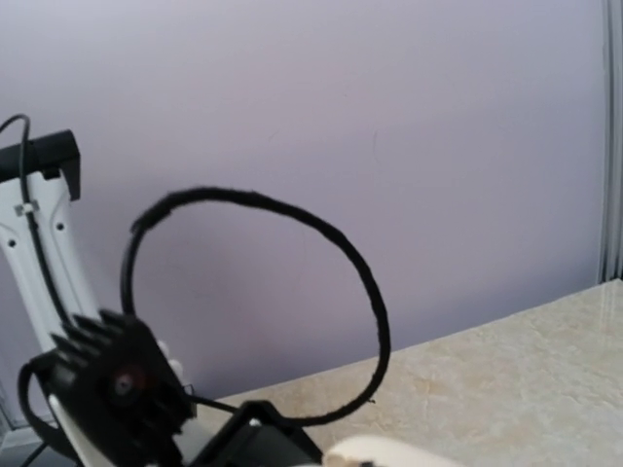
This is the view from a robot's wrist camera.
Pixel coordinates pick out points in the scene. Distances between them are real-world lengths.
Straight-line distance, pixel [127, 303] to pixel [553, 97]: 70.7 cm.
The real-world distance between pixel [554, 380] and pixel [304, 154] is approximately 43.1 cm.
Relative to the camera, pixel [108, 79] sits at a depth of 55.2 cm.
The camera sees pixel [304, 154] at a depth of 63.1 cm.
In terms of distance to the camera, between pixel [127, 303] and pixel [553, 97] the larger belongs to pixel [553, 97].
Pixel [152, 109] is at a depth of 57.4 cm.
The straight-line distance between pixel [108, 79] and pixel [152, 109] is 6.4 cm.
